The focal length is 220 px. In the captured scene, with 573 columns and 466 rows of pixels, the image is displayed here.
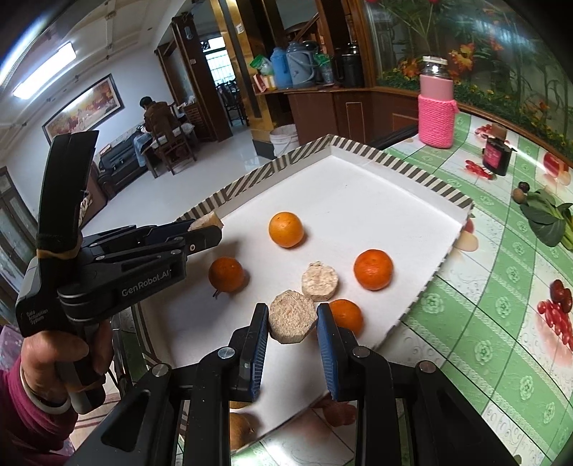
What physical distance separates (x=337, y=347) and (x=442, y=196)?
0.218 metres

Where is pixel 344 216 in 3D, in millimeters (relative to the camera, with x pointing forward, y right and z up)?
(230, 60, 41)

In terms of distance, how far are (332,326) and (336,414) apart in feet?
0.261

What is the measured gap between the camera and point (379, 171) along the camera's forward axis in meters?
0.256

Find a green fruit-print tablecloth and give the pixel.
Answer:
(501,322)

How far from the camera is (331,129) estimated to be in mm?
1261

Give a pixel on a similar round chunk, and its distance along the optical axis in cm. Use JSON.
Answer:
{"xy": [292, 317], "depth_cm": 11.1}

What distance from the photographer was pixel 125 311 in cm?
19.3

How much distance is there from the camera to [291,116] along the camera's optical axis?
177.9 cm

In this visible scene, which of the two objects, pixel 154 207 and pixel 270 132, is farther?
pixel 154 207

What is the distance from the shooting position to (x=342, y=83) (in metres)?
1.033

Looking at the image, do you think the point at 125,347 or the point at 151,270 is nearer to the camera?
the point at 151,270

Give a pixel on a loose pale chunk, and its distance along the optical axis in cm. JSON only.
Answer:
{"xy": [320, 281], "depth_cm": 16.7}

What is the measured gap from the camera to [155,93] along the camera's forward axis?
9.442 ft

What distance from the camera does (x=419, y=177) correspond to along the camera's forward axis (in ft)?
0.697

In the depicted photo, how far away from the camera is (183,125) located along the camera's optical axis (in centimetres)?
246.2

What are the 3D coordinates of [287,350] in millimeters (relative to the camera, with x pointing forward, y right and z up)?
(154, 0, -71)

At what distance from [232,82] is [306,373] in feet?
14.894

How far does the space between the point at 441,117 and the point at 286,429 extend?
0.485 meters

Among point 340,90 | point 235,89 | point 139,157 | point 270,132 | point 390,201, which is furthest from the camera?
point 235,89
